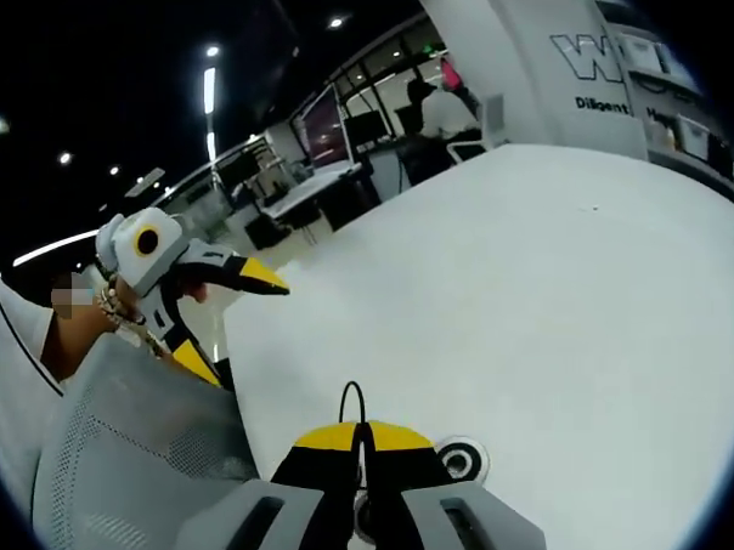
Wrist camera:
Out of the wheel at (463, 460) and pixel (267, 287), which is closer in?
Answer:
The wheel at (463, 460).
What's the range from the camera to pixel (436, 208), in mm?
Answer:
502 millimeters.
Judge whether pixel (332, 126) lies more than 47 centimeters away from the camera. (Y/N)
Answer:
Y.
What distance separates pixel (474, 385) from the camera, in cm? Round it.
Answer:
18 centimeters.
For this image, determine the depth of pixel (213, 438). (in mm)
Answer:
190 millimeters.
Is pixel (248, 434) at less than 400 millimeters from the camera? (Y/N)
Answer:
Y.
